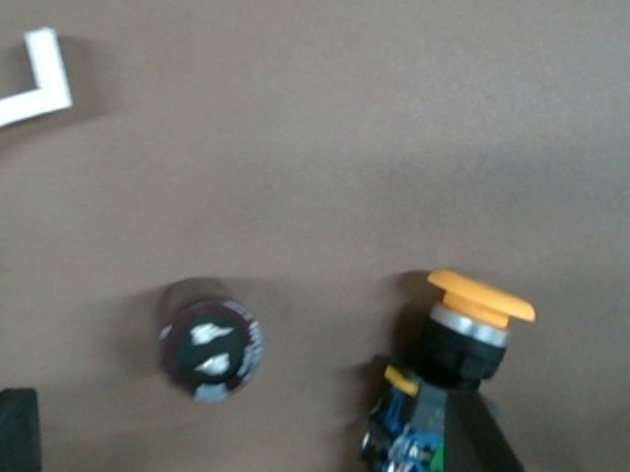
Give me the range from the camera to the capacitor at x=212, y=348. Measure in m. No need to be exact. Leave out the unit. 0.20
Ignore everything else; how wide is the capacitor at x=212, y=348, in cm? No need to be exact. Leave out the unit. 3
